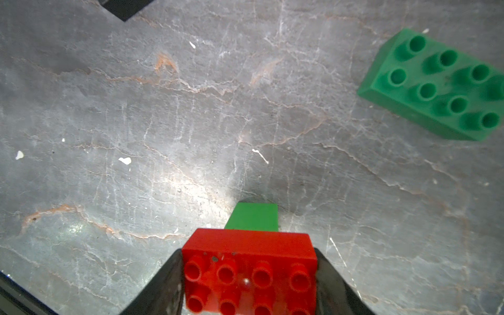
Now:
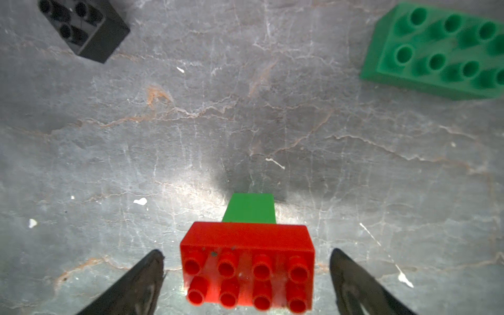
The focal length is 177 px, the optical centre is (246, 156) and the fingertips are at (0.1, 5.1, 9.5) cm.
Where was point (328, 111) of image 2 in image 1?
[321, 118]
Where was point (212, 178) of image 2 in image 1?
[197, 155]
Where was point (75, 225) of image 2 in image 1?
[58, 168]
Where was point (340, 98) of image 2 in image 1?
[334, 108]
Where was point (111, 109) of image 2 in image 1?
[121, 66]
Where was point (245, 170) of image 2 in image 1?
[230, 155]
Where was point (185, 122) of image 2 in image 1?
[185, 94]
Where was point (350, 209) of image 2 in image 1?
[323, 221]
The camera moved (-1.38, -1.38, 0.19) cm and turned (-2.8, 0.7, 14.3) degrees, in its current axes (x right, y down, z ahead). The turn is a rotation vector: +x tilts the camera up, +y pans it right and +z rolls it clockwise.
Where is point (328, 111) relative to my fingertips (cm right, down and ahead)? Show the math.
Match in image 1: (321, 118)
Lens distortion: small
Without the rotation = (321, 118) rotated by (2.8, -0.7, -14.3) degrees = (307, 92)
Parallax in x = 307 - 328 = -21 px
Pixels from centre = 307 - 246 = 61 px
Depth = (focal length * move right - pixels from centre * move ahead) / parallax = (177 * (-1.38) - 61 * 0.19) / (-21) = (-244.26 - 11.59) / (-21) = -255.85 / (-21) = 12.2 cm
Right of the camera = (x - centre x) * depth / focal length = (328 - 246) * 12.2 / 177 = 5.7 cm
Down from the camera = (y - centre y) * depth / focal length = (111 - 156) * 12.2 / 177 = -3.1 cm
From the fingertips = (right, down, depth) - fingertips = (5.7, -3.1, 12.2) - (0.1, 5.1, 9.5) = (5.6, -8.2, 2.7) cm
Between the fingers? no
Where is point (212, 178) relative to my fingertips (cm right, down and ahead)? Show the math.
Match in image 1: (197, 155)
Lens distortion: small
Without the rotation = (197, 155) rotated by (2.8, -0.7, -14.3) degrees = (195, 159)
Parallax in y = 159 - 178 = -19 px
Pixels from centre = 159 - 156 = 3 px
Depth = (focal length * move down - pixels from centre * move ahead) / parallax = (177 * (-1.38) - 3 * 0.19) / (-19) = (-244.26 - 0.57) / (-19) = -244.83 / (-19) = 12.9 cm
Right of the camera: about -2.5 cm
Down from the camera: about 1.4 cm
From the fingertips = (right, down, depth) - fingertips = (-2.5, 1.4, 12.9) - (0.1, 5.1, 9.5) = (-2.6, -3.7, 3.4) cm
Between the fingers? no
